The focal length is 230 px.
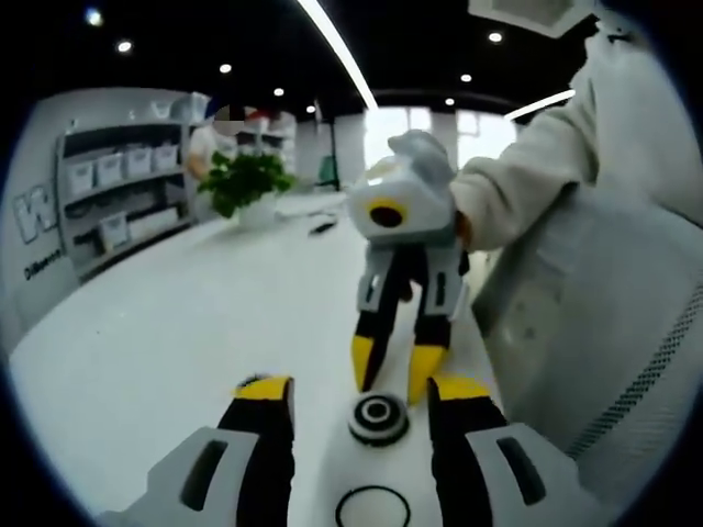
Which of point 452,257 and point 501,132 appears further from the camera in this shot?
point 501,132

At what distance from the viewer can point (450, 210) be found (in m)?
0.155

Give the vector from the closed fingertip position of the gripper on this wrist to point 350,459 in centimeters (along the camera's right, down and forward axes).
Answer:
(-0.8, 6.9, 0.2)

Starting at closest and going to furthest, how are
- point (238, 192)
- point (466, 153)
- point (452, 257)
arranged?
point (452, 257)
point (238, 192)
point (466, 153)

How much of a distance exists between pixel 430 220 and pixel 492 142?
581.8 cm

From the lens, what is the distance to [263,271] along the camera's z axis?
422mm

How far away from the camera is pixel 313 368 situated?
0.202 m

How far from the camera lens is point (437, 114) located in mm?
4237

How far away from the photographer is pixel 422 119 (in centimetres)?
435.6

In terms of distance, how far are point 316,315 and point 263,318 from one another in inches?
2.79

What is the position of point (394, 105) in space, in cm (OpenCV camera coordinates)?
(86.0, -374.9, 436.5)

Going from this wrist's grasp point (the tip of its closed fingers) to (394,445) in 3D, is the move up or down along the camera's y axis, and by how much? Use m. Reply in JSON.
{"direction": "down", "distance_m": 0.063}

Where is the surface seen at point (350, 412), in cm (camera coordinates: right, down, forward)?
(-0.4, 9.8, 13.8)

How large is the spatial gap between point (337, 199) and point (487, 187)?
123.2cm

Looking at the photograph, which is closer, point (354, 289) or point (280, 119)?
point (354, 289)

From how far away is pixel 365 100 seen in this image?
397.4 cm

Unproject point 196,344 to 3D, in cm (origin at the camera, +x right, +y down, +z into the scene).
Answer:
(-19.7, 9.2, 22.5)

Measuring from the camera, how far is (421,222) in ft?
0.513

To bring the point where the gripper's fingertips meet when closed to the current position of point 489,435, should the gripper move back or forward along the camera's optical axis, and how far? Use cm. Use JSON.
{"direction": "back", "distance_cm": 6.6}

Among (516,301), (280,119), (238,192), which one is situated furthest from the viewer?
(280,119)

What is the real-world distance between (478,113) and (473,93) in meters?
0.989

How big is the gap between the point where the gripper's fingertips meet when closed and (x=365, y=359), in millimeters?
57

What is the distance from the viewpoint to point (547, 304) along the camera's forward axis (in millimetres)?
174

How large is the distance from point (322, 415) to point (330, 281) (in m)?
0.236

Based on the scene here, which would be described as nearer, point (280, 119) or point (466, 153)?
point (280, 119)

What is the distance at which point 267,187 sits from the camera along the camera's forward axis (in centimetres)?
70.4

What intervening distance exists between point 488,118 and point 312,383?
605.6 cm
